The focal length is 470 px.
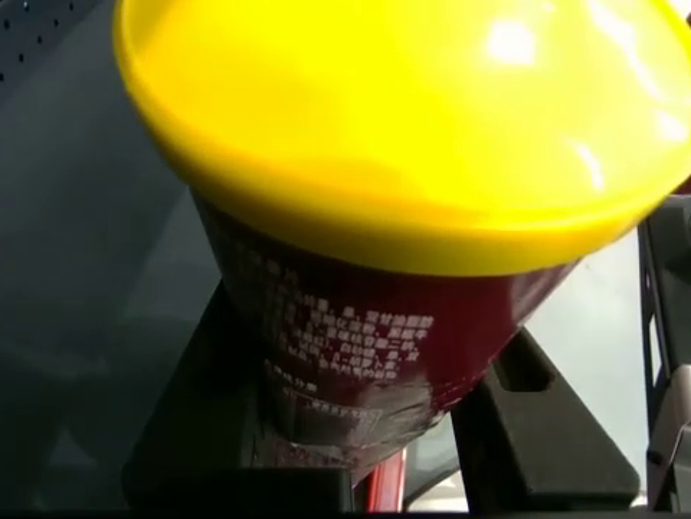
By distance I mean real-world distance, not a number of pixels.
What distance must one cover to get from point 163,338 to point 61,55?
269 mm

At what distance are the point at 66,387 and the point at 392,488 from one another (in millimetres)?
161

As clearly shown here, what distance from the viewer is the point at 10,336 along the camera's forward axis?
8.98 inches

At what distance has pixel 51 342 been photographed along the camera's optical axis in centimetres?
23.0

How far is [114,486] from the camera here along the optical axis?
0.199 metres

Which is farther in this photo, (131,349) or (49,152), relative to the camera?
(49,152)

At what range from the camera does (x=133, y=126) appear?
0.325 m

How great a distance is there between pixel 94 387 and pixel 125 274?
0.065 meters

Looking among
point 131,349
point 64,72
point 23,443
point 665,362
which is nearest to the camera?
point 23,443

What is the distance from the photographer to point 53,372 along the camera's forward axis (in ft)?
0.726

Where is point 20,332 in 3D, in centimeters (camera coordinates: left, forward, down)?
(16.5, 23.0, 3.7)

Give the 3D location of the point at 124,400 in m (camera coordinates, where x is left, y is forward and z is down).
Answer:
(0.106, 0.220, 0.067)

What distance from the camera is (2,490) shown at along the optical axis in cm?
19.1

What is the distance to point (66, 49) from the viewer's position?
366mm

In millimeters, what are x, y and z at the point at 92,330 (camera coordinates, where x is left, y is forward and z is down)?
(131, 237, 37)

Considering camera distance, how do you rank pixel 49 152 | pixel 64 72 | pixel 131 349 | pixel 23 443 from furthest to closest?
pixel 64 72
pixel 49 152
pixel 131 349
pixel 23 443

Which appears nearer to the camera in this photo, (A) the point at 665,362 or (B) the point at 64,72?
(B) the point at 64,72

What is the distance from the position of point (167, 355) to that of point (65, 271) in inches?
3.16

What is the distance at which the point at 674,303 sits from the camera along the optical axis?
45.7cm

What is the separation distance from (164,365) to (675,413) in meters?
0.402

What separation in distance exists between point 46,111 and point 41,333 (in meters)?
0.178

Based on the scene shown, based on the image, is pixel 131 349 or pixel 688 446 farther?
pixel 688 446

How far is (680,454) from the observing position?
403 mm
